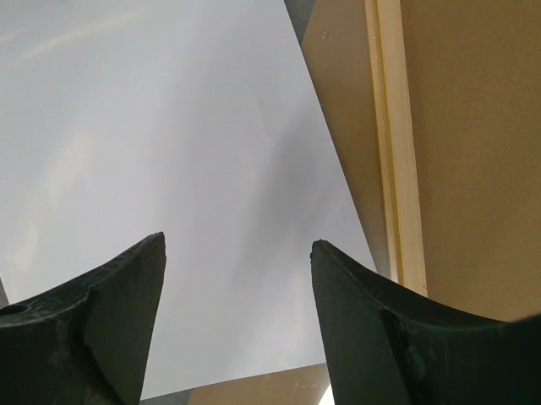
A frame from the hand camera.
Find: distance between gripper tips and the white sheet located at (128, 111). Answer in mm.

205 mm.

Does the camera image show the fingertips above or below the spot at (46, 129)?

Below.

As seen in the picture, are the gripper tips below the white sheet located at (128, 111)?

Yes.

